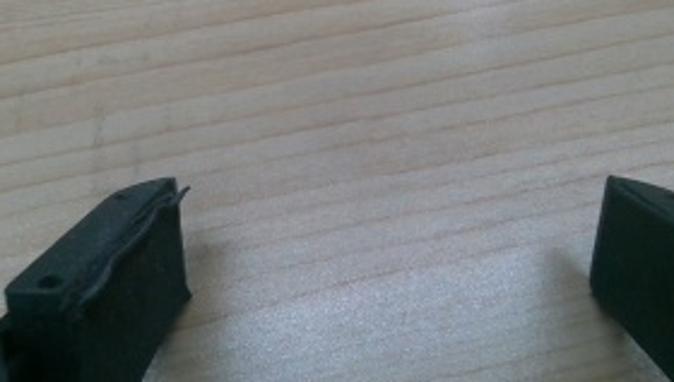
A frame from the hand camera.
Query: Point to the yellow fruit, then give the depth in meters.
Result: I don't see any yellow fruit in this image.
Query: Camera distance of the point at (x=152, y=82)? Tell me briefly.
Result: It's about 0.127 metres away.
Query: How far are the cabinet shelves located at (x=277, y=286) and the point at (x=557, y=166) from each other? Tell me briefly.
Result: This photo doesn't show any cabinet shelves.
Query: Calculate the distance from the point at (x=566, y=265) to the table located at (x=364, y=44). Tell me briefly.
Result: About 0.070 metres.
Query: Camera distance of the point at (x=258, y=378)? Tell me briefly.
Result: Estimated at 0.097 metres.
